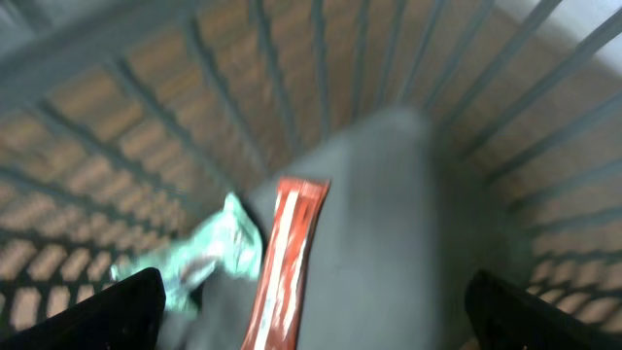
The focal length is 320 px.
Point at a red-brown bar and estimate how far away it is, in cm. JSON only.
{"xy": [301, 193], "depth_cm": 32.2}
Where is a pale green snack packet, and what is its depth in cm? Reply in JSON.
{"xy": [224, 243], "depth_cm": 29.7}
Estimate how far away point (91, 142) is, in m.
0.164
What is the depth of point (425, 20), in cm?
23.7
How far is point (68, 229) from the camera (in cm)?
20.7
